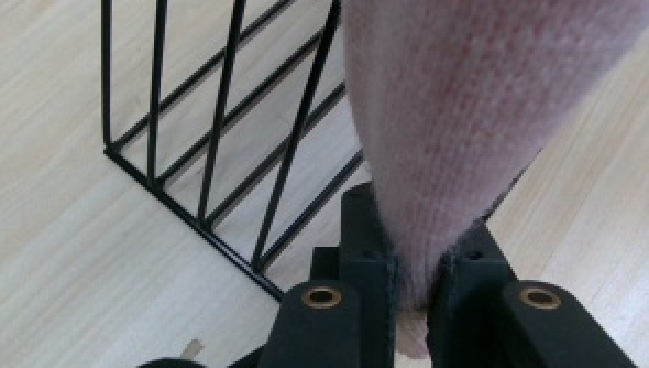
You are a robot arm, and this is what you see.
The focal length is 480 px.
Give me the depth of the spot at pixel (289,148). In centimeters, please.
~16.1 centimeters
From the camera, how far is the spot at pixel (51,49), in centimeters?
~27.3 centimeters
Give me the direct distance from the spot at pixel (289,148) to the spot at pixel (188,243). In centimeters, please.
~8.7 centimeters
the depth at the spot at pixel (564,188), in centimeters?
~22.8 centimeters
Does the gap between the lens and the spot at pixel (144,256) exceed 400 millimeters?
no
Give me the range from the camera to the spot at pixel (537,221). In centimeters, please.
~22.1 centimeters
